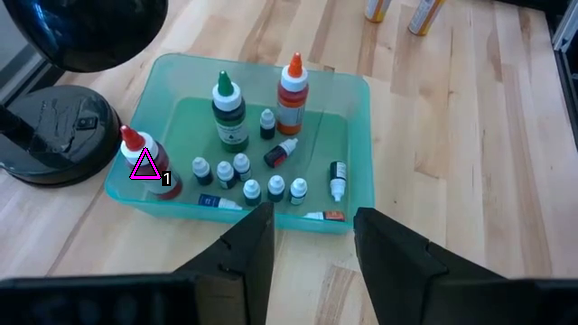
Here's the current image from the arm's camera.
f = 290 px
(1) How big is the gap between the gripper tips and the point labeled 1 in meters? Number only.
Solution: 0.202
